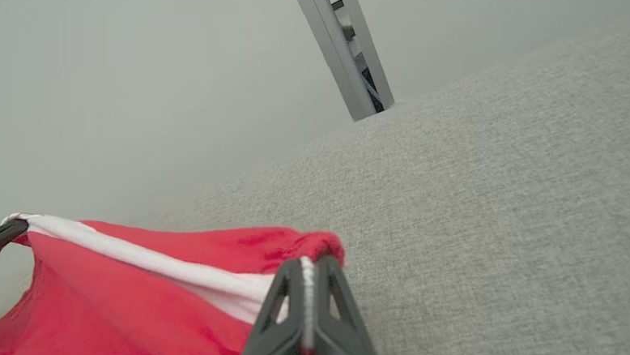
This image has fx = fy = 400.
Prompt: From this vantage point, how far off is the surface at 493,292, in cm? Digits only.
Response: 13.2

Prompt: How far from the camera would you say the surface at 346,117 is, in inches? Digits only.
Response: 24.0

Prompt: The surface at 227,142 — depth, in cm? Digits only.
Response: 64.2

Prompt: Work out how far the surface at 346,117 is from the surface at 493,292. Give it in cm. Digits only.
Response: 49.5

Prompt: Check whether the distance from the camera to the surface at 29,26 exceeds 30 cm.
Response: Yes

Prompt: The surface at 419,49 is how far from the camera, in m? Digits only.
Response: 0.560

